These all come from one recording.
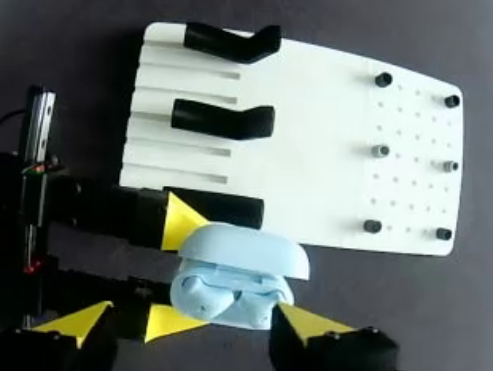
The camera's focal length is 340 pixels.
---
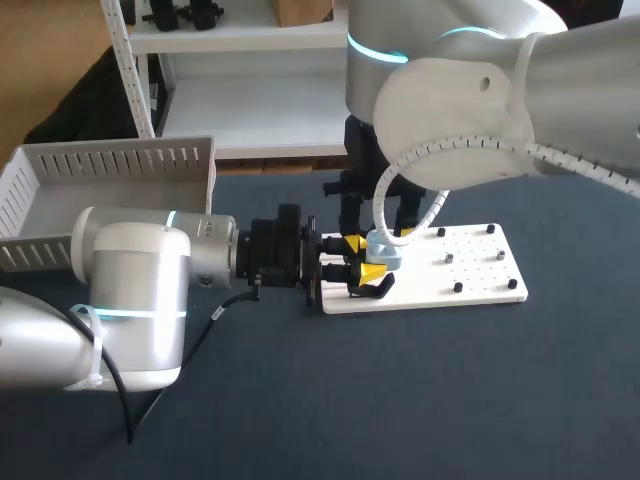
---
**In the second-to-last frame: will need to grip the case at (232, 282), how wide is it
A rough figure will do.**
5 centimeters.

